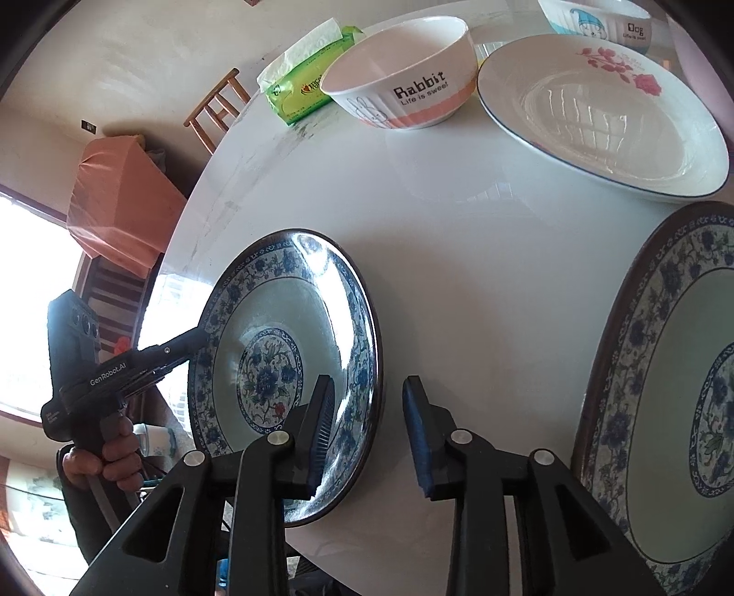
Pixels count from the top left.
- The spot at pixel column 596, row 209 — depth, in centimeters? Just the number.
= 9.8
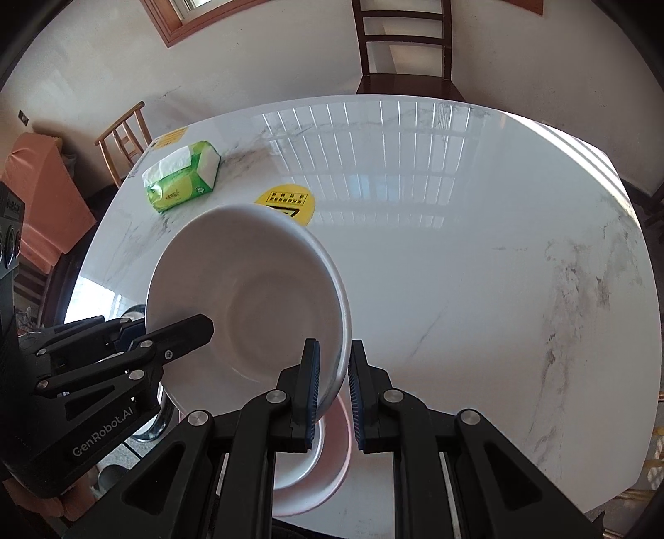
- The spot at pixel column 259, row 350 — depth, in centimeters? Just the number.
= 15.5
